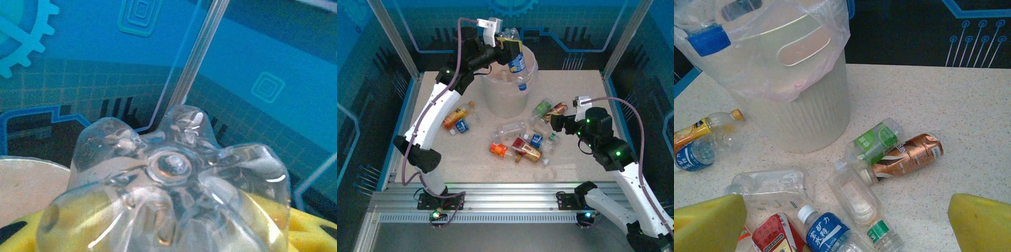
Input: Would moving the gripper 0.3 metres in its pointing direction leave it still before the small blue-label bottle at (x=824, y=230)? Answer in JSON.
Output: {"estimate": false}
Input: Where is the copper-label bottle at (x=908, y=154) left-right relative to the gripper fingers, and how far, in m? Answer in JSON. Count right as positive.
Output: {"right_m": 0.119}
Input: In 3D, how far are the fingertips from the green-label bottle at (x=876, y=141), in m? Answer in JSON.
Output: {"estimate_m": 0.327}
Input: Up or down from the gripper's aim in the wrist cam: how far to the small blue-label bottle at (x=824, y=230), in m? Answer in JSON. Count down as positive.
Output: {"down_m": 0.212}
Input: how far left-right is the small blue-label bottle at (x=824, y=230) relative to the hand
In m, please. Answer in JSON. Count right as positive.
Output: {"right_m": -0.032}
